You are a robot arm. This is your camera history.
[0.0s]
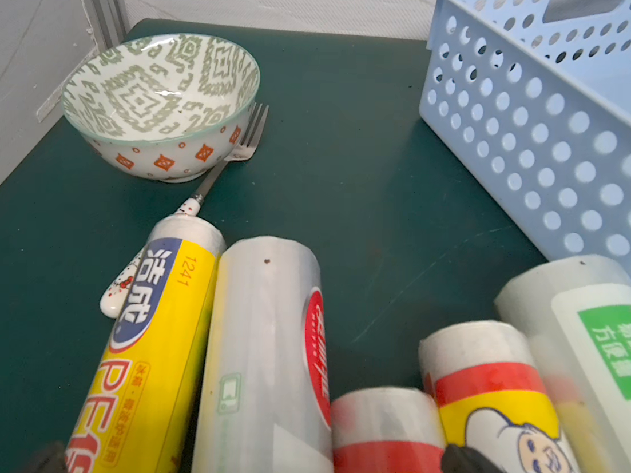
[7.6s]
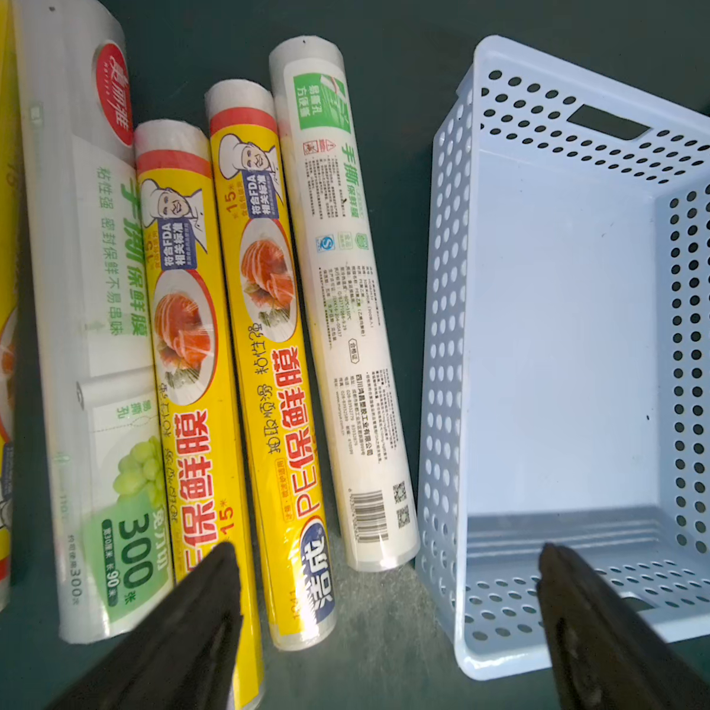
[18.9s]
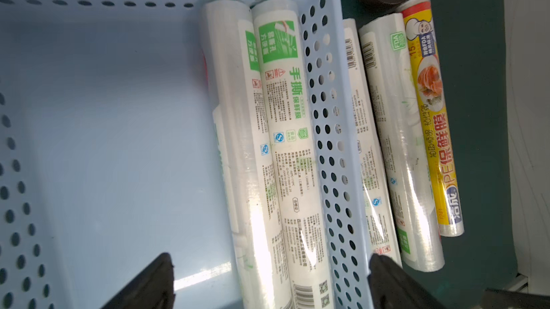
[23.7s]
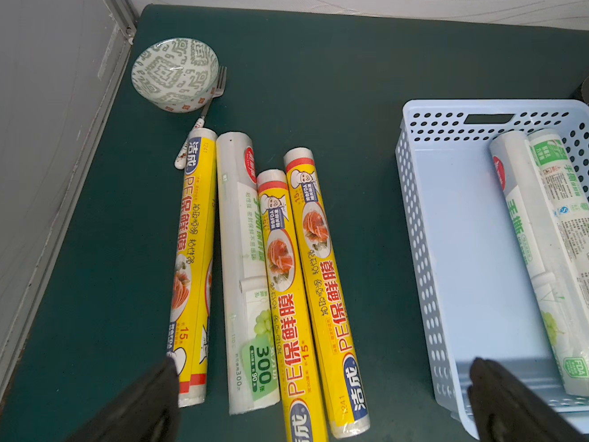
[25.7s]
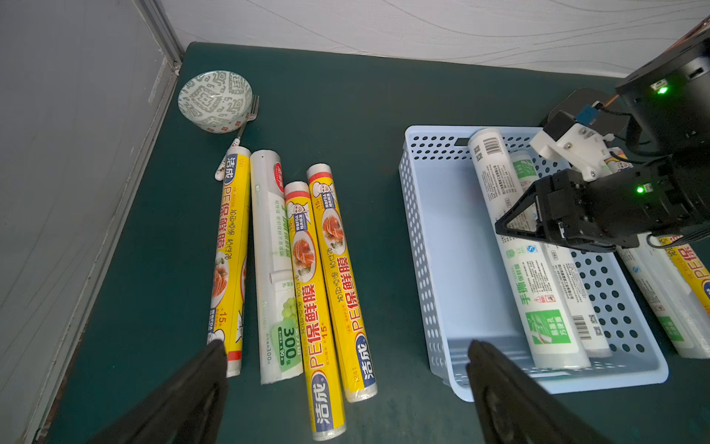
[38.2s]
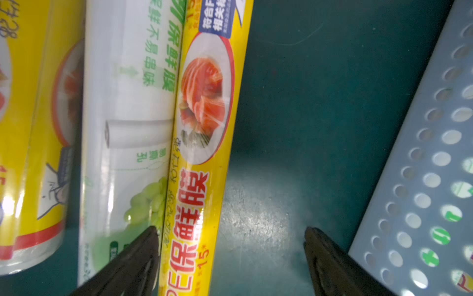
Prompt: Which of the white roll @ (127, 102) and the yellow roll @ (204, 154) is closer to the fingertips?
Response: the yellow roll

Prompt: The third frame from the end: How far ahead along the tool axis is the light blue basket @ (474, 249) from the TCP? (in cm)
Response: roughly 25.8 centimetres

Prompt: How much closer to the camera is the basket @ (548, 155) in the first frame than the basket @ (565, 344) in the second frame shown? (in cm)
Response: 13.3 centimetres

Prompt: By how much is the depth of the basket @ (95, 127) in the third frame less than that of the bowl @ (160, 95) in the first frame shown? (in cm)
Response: 11.5 centimetres

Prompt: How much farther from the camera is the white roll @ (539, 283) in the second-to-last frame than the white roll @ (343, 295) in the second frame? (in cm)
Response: 7.9 centimetres

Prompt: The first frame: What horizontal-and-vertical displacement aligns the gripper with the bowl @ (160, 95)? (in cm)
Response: 7.7 centimetres to the left, then 5.3 centimetres up

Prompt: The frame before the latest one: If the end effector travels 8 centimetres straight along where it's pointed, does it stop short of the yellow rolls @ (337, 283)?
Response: yes

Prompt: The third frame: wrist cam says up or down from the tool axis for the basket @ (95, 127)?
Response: up

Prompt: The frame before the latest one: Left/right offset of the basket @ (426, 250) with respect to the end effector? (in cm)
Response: 9.2 centimetres to the right

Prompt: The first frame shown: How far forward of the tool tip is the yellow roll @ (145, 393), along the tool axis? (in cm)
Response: roughly 4.0 centimetres

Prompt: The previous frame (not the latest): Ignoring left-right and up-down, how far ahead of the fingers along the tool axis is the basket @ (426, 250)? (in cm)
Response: roughly 19.4 centimetres

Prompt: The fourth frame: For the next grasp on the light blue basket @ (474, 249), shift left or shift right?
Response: right

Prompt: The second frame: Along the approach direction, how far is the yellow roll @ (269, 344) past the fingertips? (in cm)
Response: roughly 13.5 centimetres

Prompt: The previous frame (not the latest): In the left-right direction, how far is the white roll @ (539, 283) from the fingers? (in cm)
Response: 23.4 centimetres to the right

